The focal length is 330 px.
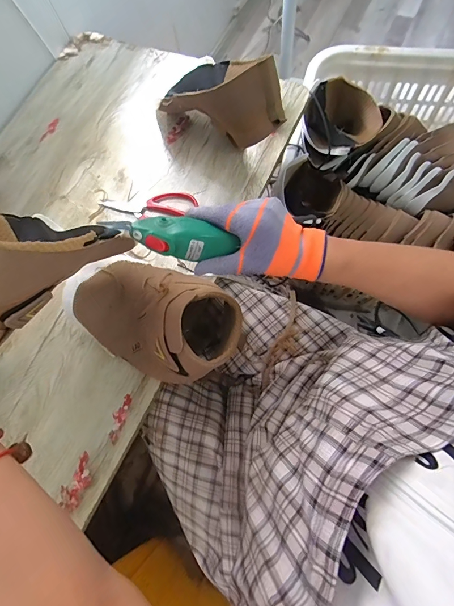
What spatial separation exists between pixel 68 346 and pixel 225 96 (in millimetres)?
488

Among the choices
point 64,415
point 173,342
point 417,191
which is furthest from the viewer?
point 417,191

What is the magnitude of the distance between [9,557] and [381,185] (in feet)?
3.286

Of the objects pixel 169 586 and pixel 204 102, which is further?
pixel 169 586

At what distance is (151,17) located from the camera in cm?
103.0

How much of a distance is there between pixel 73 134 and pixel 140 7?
66.3cm

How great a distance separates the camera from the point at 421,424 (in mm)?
252

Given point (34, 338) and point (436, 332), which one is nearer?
point (436, 332)

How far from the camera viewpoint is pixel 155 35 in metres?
1.071

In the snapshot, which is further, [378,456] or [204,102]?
[204,102]

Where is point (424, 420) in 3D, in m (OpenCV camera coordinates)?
(0.140, 0.083, 0.255)

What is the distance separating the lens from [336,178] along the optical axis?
2.677 ft

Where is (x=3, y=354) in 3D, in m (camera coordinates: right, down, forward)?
(-0.379, 0.086, 0.552)

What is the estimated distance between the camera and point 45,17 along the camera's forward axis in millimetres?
699

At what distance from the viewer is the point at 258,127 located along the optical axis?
0.561 metres

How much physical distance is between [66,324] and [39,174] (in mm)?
351

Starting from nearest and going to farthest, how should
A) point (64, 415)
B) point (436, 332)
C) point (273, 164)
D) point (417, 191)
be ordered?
point (436, 332) < point (64, 415) < point (273, 164) < point (417, 191)

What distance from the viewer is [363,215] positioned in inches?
33.31

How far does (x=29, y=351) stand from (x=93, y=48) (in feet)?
2.413

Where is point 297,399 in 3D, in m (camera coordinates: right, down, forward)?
(0.089, 0.122, 0.447)

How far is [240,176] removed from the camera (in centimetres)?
61.1

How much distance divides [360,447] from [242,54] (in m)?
1.995

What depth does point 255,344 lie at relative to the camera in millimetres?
551
